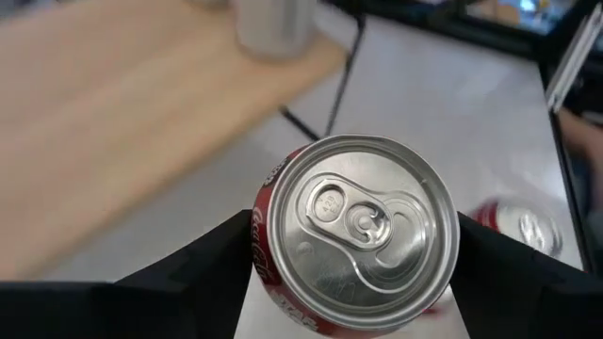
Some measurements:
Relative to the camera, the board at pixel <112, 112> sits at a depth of 0.206 m.
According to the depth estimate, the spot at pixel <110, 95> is 0.212 m from the camera.
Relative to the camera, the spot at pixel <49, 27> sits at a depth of 0.233 m.
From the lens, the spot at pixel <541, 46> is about 0.534 m away.
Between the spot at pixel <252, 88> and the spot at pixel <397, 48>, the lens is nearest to the spot at pixel <252, 88>.
